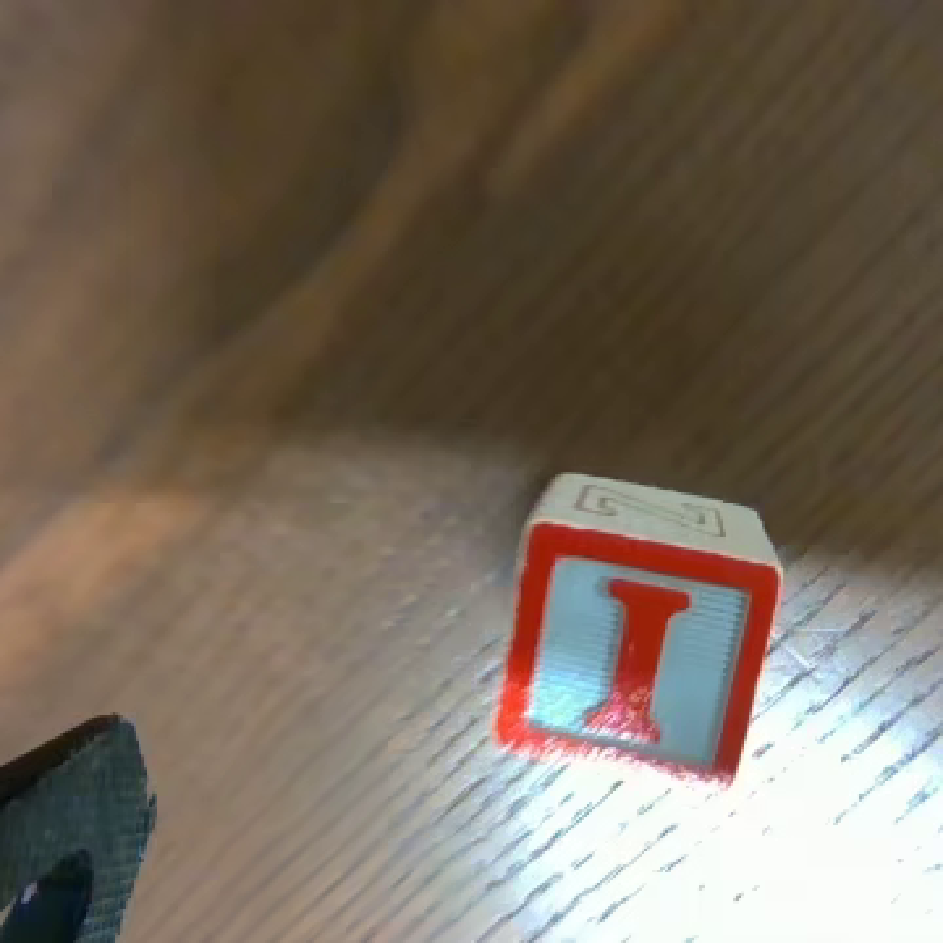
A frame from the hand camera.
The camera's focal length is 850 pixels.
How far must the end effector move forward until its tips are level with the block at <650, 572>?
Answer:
Around 0.4 inches to go.
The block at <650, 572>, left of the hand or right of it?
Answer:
Right!
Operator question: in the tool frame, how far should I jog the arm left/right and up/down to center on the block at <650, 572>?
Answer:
Shift 0.5 inches right and 0.8 inches up.
